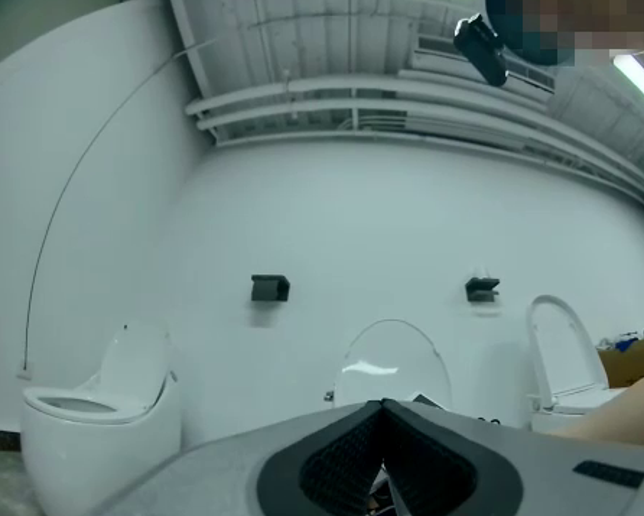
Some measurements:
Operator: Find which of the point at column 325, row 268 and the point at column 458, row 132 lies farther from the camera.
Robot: The more distant is the point at column 458, row 132.
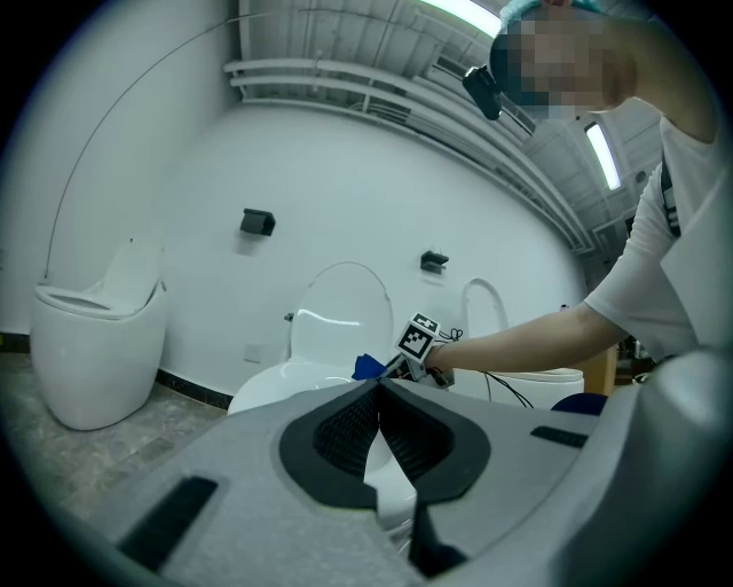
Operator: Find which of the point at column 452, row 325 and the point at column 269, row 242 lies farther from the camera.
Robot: The more distant is the point at column 452, row 325.
